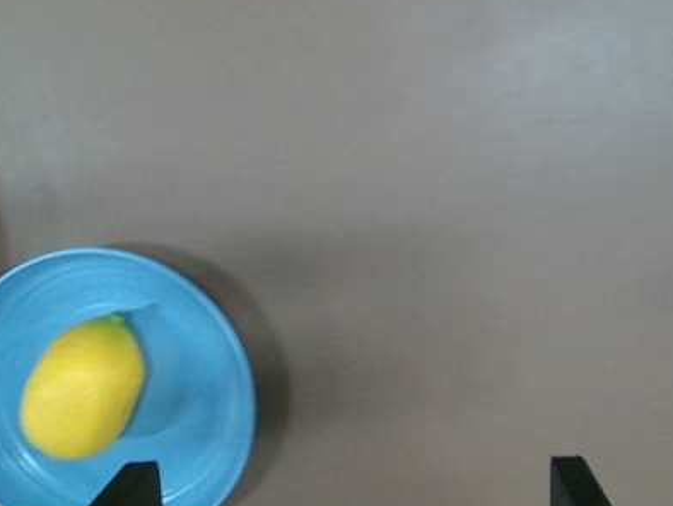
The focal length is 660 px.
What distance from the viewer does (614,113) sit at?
1.250 ft

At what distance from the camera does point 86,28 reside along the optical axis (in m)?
0.419

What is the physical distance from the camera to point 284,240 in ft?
1.386

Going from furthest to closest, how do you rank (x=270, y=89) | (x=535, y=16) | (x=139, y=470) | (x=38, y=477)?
(x=38, y=477) → (x=270, y=89) → (x=535, y=16) → (x=139, y=470)

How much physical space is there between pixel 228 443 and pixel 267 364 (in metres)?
0.053

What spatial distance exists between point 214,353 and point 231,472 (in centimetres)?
7.6

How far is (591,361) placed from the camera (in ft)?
1.335

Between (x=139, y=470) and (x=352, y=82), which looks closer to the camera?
(x=139, y=470)

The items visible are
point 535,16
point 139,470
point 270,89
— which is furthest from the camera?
point 270,89

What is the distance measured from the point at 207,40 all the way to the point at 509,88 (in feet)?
0.614

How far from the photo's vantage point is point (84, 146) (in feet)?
1.413

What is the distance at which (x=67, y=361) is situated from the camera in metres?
0.387

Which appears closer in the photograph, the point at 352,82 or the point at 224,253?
the point at 352,82

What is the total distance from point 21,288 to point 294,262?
167mm

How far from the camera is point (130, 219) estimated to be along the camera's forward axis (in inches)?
17.10

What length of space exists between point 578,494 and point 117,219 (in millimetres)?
367

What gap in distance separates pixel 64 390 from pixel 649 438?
354 millimetres

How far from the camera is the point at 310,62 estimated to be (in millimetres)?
403

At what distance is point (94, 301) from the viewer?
43.0cm

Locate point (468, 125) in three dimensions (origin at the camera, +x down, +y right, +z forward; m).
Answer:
(-0.078, 0.081, 0.395)

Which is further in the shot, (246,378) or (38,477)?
(38,477)

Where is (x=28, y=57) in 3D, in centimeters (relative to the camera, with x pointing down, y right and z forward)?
(-12.3, -19.2, 42.7)

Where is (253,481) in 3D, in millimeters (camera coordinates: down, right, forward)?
(151, -54, 451)
